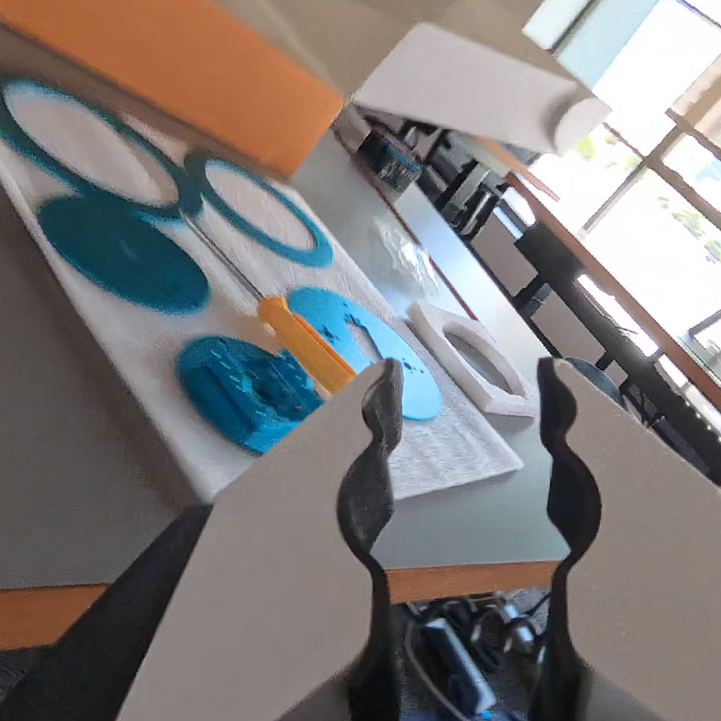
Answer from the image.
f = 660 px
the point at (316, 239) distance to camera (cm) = 55
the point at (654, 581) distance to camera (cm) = 7
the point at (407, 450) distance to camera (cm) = 37
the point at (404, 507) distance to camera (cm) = 34
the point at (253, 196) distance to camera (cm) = 53
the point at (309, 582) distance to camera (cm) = 8
